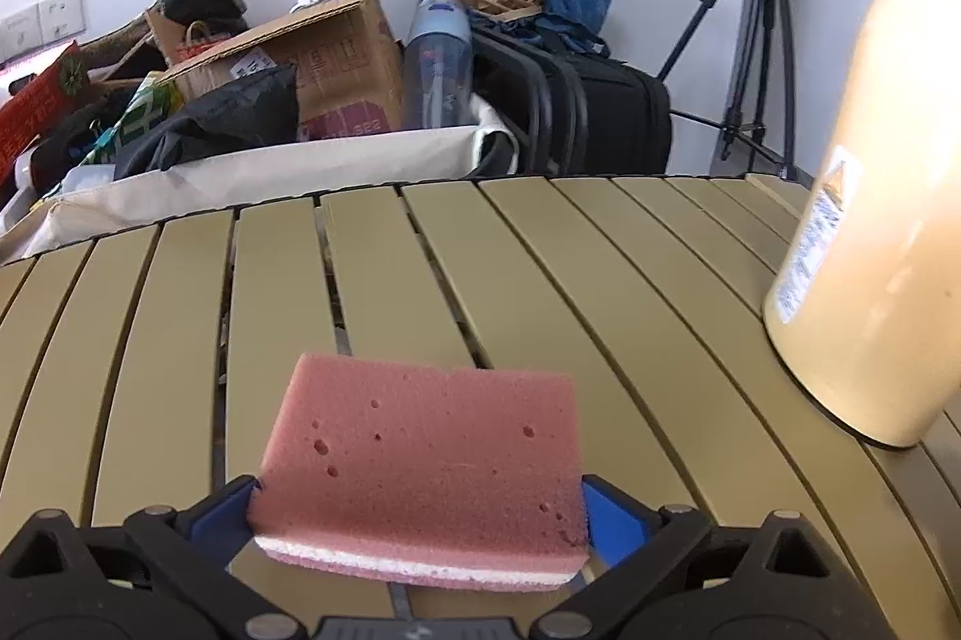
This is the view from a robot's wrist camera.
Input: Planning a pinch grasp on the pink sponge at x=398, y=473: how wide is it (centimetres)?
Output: 9.3
